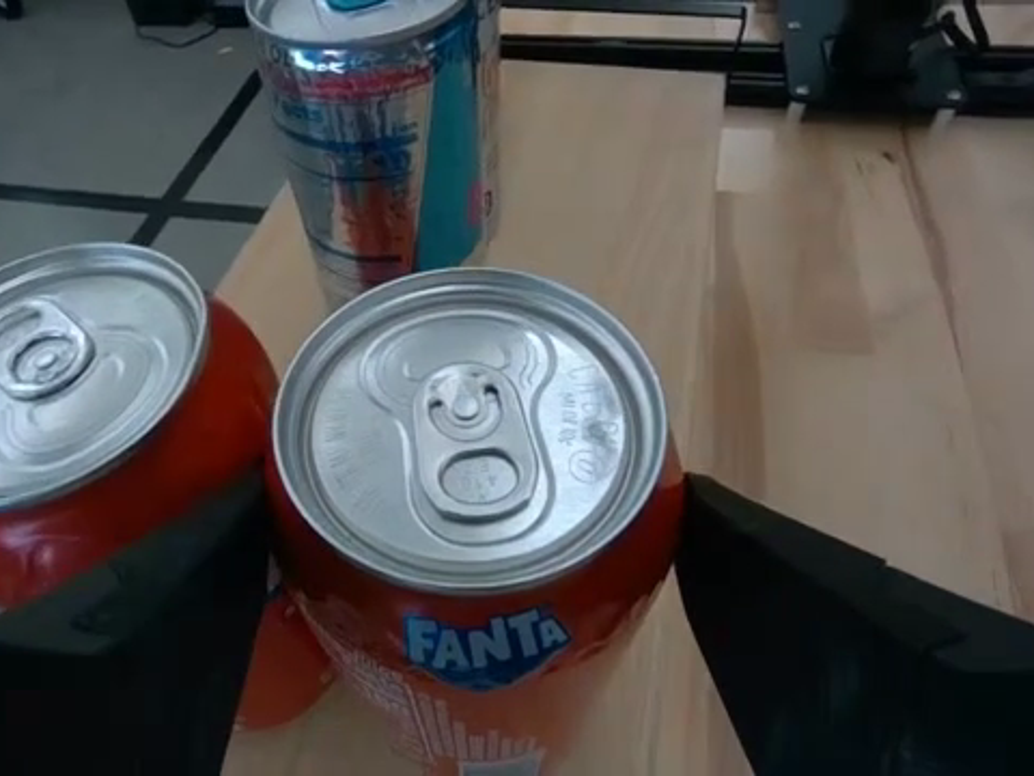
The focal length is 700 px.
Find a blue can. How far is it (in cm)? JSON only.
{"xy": [369, 63], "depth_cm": 14.6}
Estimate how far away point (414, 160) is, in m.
0.166
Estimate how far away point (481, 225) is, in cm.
19.4
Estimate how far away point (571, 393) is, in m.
0.098
